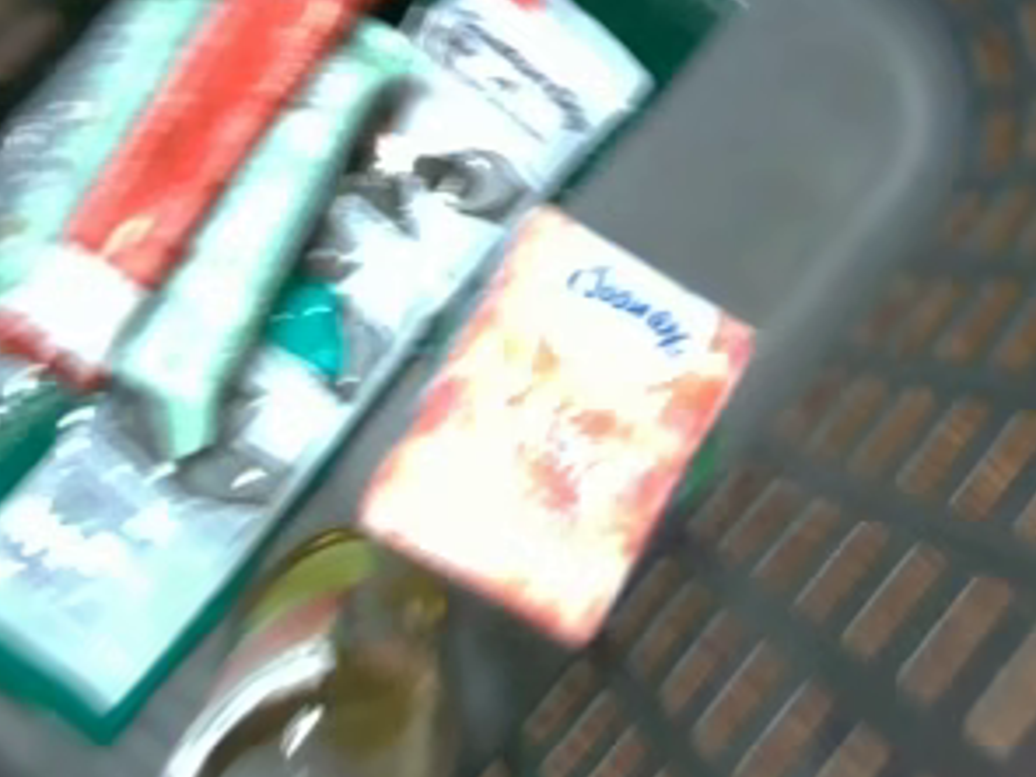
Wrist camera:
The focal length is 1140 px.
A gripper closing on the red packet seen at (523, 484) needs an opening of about 51 mm.
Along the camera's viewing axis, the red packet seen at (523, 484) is 226 mm out.
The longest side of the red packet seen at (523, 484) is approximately 72 mm.
